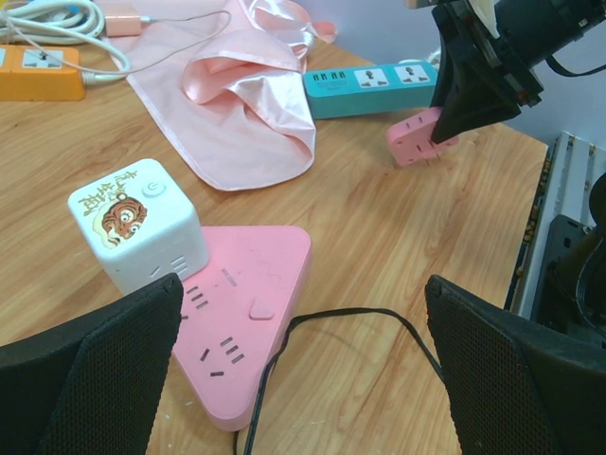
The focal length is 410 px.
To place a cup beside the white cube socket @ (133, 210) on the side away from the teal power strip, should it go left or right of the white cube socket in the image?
left

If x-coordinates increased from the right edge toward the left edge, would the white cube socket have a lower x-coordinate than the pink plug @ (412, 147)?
no

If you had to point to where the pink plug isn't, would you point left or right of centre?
left

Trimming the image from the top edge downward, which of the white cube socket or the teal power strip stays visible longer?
the white cube socket

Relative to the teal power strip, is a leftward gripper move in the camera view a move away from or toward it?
away from

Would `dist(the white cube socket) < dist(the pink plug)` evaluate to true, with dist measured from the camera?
yes

